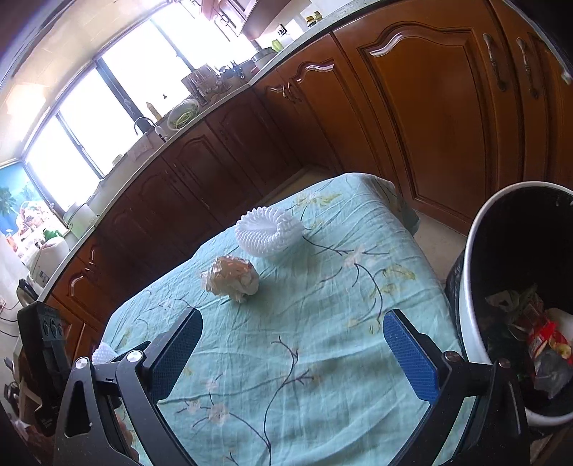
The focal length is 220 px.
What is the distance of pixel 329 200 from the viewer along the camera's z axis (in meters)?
0.29

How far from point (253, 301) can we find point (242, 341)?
5.0cm

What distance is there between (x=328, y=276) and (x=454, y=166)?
0.51 meters

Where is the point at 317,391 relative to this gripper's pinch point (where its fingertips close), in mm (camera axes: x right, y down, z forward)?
(20, 75, 12)

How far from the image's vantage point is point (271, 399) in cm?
15.3

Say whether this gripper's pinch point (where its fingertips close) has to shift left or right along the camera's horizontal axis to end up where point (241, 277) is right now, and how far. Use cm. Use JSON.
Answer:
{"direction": "left", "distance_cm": 5.4}

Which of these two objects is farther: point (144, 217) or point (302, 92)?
point (144, 217)

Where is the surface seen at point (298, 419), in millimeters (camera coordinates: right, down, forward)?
(6, 132, 129)

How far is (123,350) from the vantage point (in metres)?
0.34

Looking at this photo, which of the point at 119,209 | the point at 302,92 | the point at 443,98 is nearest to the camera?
the point at 443,98

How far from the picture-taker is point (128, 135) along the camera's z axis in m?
1.40

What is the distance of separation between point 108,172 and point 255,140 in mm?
1413

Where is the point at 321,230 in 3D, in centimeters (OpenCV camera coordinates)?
(3.7, -1.8, 26.5)

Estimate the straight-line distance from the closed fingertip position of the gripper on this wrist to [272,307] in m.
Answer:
0.10

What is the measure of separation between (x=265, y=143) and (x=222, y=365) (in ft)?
4.52

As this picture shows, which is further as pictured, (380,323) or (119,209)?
(119,209)

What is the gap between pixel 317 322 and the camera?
0.609ft

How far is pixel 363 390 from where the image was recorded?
0.12 meters

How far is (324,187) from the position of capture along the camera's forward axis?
1.078 feet

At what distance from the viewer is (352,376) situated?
0.448 ft

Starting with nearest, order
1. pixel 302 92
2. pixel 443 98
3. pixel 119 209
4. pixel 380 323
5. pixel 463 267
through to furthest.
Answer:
pixel 463 267 → pixel 380 323 → pixel 443 98 → pixel 302 92 → pixel 119 209

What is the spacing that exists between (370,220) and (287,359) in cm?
16.3

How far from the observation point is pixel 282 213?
249 mm

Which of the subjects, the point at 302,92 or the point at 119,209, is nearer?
the point at 302,92

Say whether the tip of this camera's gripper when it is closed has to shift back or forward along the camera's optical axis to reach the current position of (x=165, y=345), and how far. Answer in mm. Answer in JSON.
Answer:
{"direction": "back", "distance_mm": 55}

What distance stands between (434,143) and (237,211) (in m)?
1.27

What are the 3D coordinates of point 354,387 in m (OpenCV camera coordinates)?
(0.045, 0.102, 0.130)
